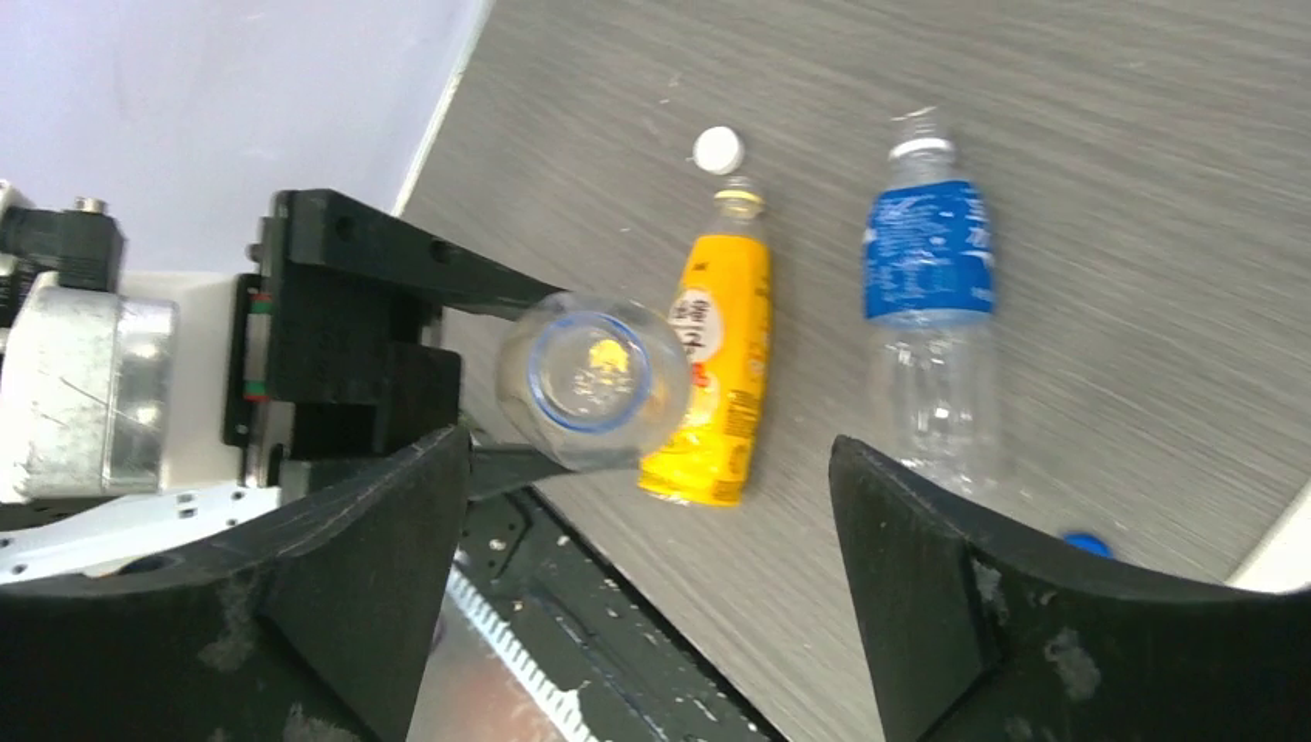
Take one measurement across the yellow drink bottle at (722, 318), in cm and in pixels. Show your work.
Physical size ≈ 20.9 cm
Endpoints: (690, 501), (747, 180)
Size in pixels = √((747 − 690)² + (501 − 180)²) = 326 px
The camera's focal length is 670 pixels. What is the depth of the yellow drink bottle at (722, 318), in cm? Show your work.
Depth = focal length × physical size / size in pixels = 670 × 20.9 / 326 = 43.0 cm
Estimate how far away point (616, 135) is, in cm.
53.7
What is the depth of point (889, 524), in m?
0.109
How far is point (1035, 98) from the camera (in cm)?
37.5
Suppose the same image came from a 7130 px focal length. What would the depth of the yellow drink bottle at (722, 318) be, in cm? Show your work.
Depth = focal length × physical size / size in pixels = 7130 × 20.9 / 326 = 457.1 cm
